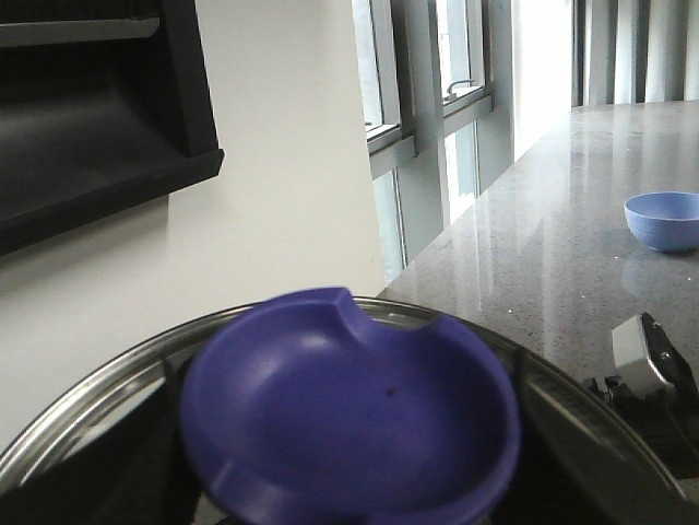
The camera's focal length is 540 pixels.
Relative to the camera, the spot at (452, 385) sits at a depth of 9 centimeters.
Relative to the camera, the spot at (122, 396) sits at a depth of 16 centimeters.
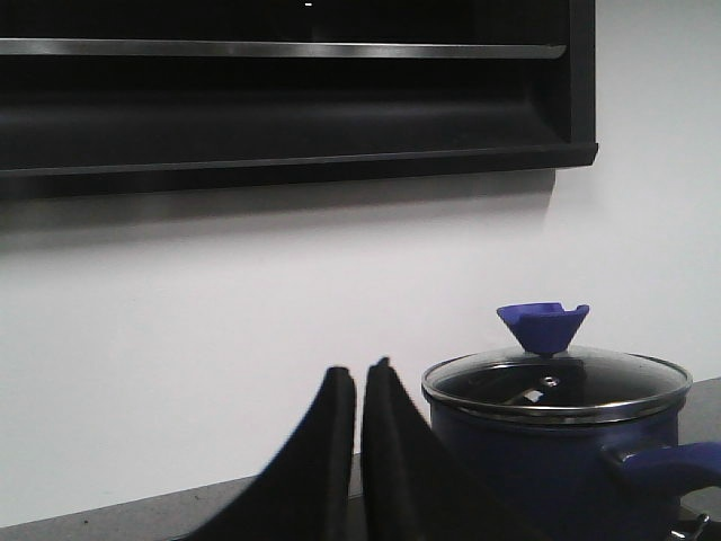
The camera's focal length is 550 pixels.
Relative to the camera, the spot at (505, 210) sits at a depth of 67 centimeters.
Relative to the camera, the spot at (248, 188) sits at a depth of 57 centimeters.
